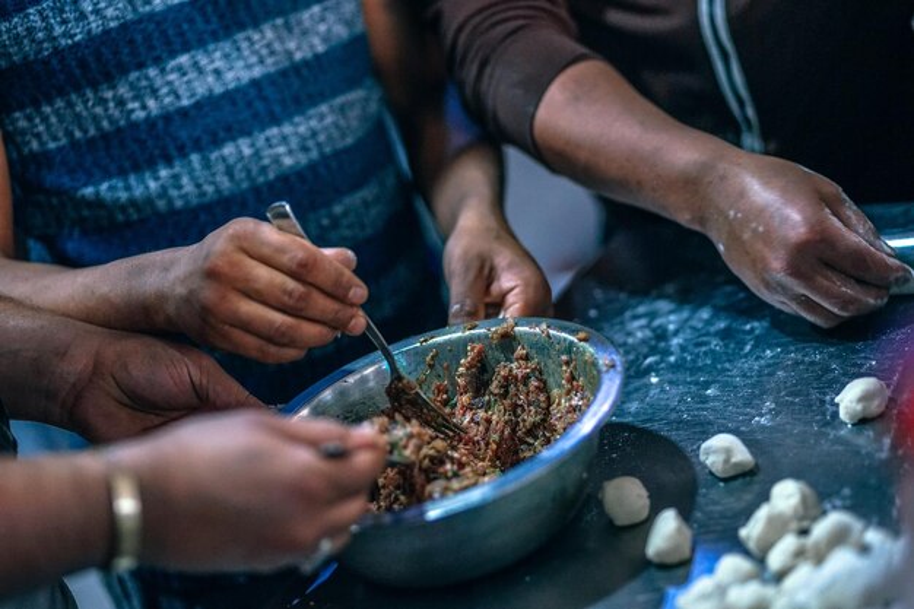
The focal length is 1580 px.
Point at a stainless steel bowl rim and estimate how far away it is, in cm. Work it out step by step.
Pixel: (521, 469)
Endpoints: (282, 411), (621, 384)
Size in the image = √((621 − 282)² + (411 − 384)²) = 340 px
Real size ≈ 21.1 cm
Distance = focal length × real size ÷ size in the image = 1580 × 21.1 ÷ 340 = 98.1 cm
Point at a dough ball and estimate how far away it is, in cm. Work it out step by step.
Pixel: (669, 539)
Endpoints: (666, 564), (672, 508)
Size in the image = √((672 − 666)² + (564 − 508)²) = 56 px
Real size ≈ 3.5 cm
Distance = focal length × real size ÷ size in the image = 1580 × 3.5 ÷ 56 = 98.8 cm
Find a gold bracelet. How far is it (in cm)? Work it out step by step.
Pixel: (126, 520)
Endpoints: (123, 472), (127, 570)
Size in the image = √((127 − 123)² + (570 − 472)²) = 98 px
Real size ≈ 5.1 cm
Distance = focal length × real size ÷ size in the image = 1580 × 5.1 ÷ 98 = 82.2 cm
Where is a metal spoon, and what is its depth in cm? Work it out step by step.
Pixel: (399, 380)
Endpoints: (273, 205), (443, 435)
Size in the image = √((443 − 273)² + (435 − 205)²) = 286 px
Real size ≈ 20.6 cm
Distance = focal length × real size ÷ size in the image = 1580 × 20.6 ÷ 286 = 113.8 cm
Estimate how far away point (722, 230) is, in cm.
121.3
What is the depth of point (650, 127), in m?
1.290
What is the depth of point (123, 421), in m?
1.150
